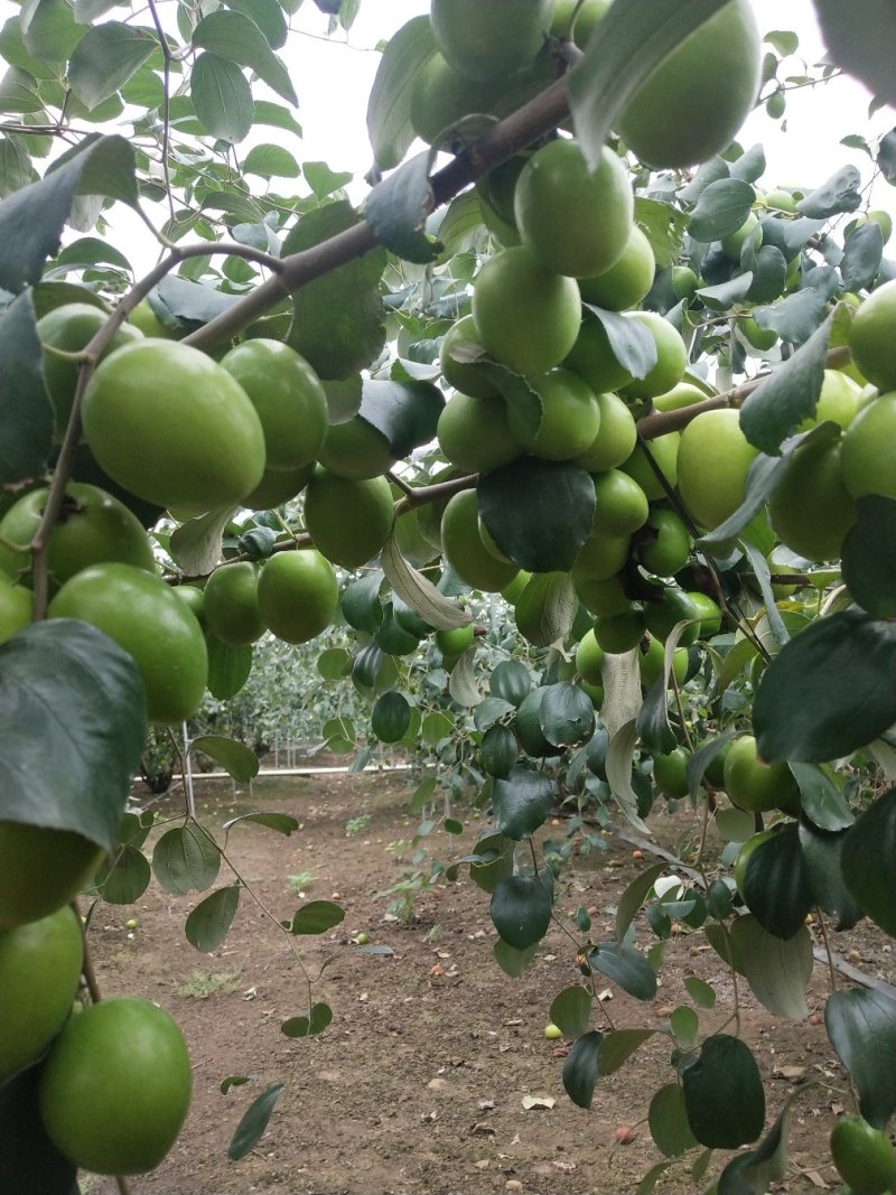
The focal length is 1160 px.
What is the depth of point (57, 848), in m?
0.291
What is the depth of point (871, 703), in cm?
36.8
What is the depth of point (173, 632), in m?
0.321
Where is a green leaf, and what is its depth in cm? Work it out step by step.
Pixel: (337, 300)
Opposite edges: (328, 203), (343, 376)
Size in the image = sqrt((343 - 328)**2 + (376 - 203)**2) = 174 px
Real size ~ 6.3 cm
Depth = focal length * real size / size in the image = 1160 * 6.3 / 174 = 42.0 cm
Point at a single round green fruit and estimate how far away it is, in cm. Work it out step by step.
Pixel: (174, 428)
Opposite edges: (96, 369), (252, 487)
Size in the image = sqrt((252 - 96)**2 + (487 - 369)**2) = 196 px
Real size ~ 5.5 cm
Depth = focal length * real size / size in the image = 1160 * 5.5 / 196 = 32.6 cm
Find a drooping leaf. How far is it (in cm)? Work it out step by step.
Pixel: (538, 512)
Opposite edges: (488, 472), (580, 547)
Size in the image = sqrt((580 - 488)**2 + (547 - 472)**2) = 119 px
Real size ~ 4.3 cm
Depth = focal length * real size / size in the image = 1160 * 4.3 / 119 = 41.9 cm
